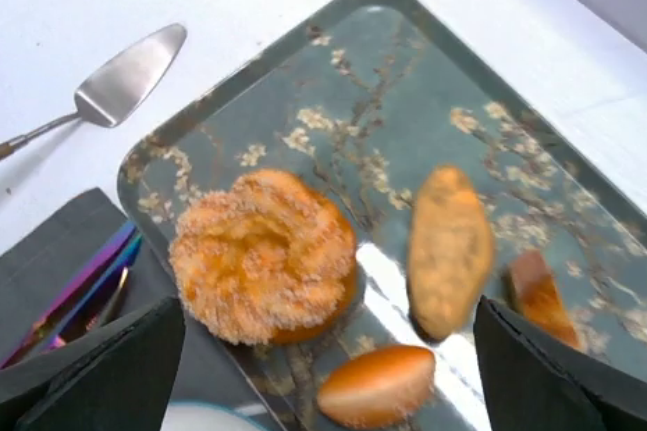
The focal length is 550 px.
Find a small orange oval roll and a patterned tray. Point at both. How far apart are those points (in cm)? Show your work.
Small orange oval roll: at (383, 385), depth ≈ 34.8 cm
Patterned tray: at (370, 96), depth ≈ 46.4 cm
Difference in the image plane ≈ 21.8 cm
Depth difference = 46.4 − 34.8 = 11.6 cm
Distance = √(difference in the image plane² + depth difference²) = √(21.8² + 11.6²) = 24.7 cm
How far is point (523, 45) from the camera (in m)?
0.472
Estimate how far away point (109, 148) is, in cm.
47.6
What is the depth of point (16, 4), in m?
0.530
